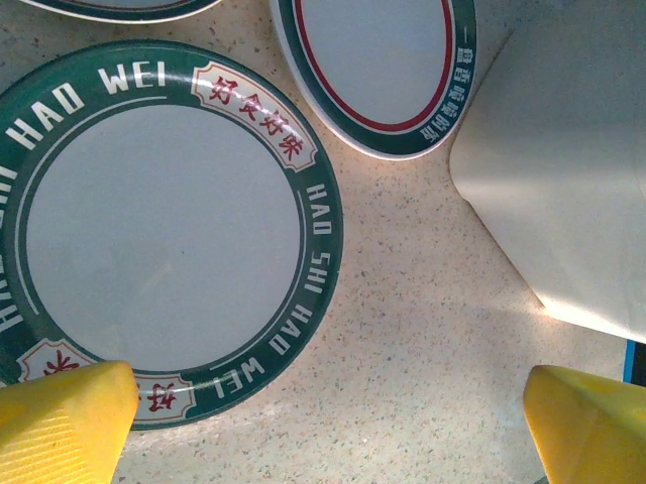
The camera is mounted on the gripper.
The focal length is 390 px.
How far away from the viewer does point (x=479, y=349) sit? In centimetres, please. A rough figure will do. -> 37
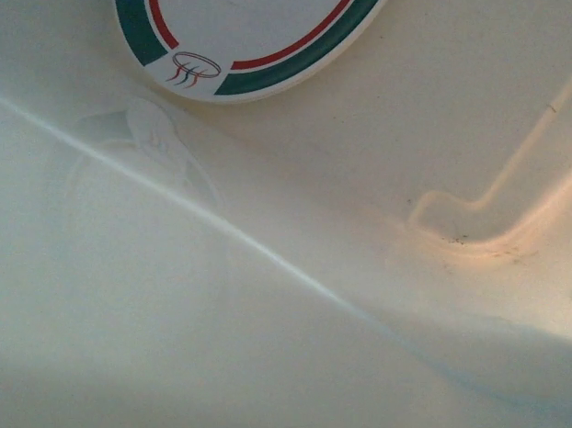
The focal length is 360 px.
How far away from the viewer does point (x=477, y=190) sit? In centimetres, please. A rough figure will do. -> 16
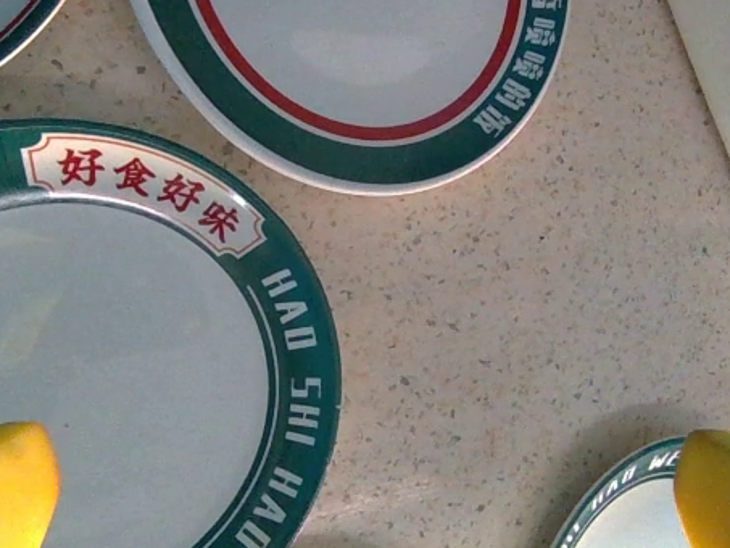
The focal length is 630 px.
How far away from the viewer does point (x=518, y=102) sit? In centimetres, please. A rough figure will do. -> 25
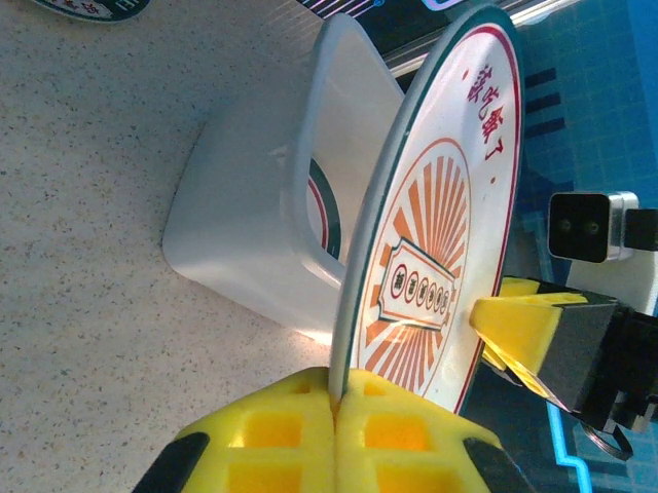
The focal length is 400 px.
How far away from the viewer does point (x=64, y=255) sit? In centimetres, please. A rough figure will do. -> 29
